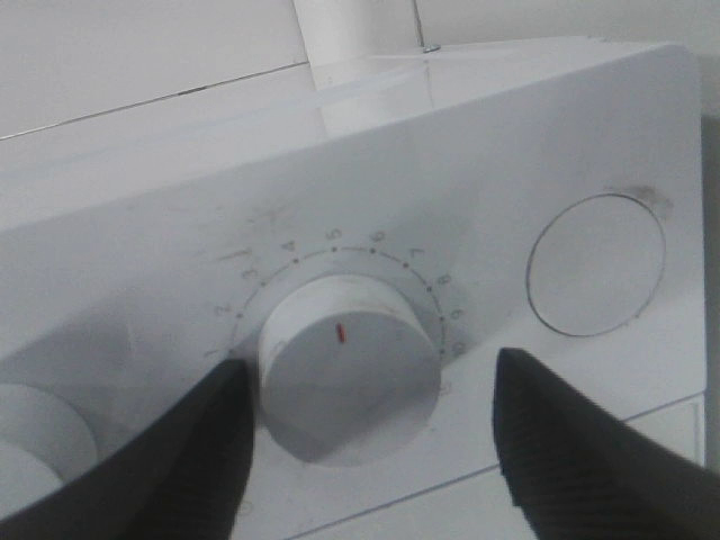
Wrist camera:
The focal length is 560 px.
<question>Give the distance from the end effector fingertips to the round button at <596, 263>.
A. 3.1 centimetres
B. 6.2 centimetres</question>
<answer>B</answer>
